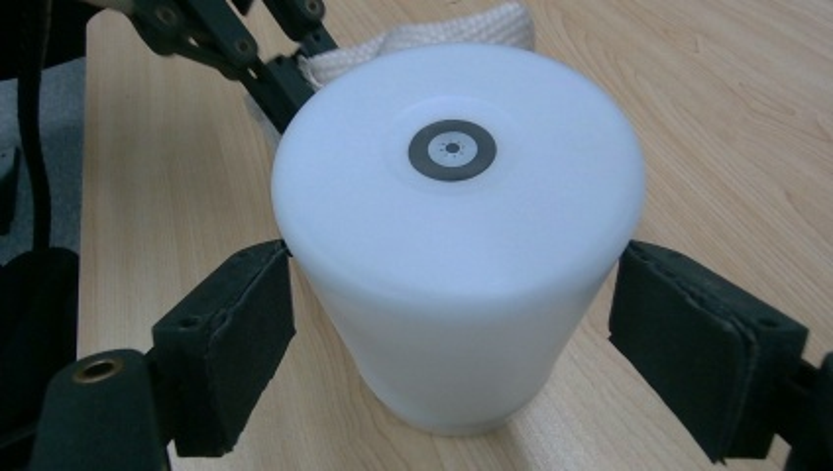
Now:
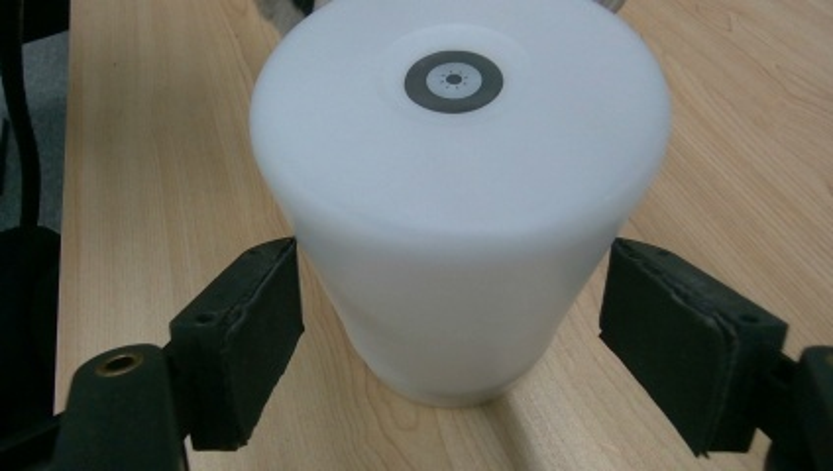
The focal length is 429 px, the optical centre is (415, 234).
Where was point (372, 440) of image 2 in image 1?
[366, 435]
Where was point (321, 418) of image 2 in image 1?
[319, 416]
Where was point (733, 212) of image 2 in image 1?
[699, 219]
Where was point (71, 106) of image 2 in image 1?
[88, 137]
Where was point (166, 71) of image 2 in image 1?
[175, 102]
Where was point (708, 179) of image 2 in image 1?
[676, 189]
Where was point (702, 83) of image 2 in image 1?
[671, 100]
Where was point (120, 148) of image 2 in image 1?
[133, 174]
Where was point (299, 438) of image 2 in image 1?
[299, 435]
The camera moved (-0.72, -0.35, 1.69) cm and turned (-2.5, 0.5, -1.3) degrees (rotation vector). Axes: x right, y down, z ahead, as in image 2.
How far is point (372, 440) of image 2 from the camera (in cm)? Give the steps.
In image 1: (366, 435)
Lens distortion: small
Without the rotation = (366, 435) rotated by (2.5, -0.5, 1.3) degrees = (359, 412)
Parallax in y = 412 - 440 = -28 px
Pixels from centre = 412 - 234 = 178 px
Depth = (focal length * move down - pixels from centre * move ahead) / parallax = (429 * (-0.35) - 178 * 1.69) / (-28) = (-150.15 - 300.82) / (-28) = -450.97 / (-28) = 16.1 cm
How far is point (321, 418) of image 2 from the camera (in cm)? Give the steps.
In image 1: (319, 416)
Lens distortion: small
Without the rotation = (319, 416) rotated by (2.5, -0.5, 1.3) degrees = (313, 392)
Parallax in y = 392 - 418 = -26 px
Pixels from centre = 392 - 234 = 158 px
Depth = (focal length * move down - pixels from centre * move ahead) / parallax = (429 * (-0.35) - 158 * 1.69) / (-26) = (-150.15 - 267.02) / (-26) = -417.17 / (-26) = 16.0 cm
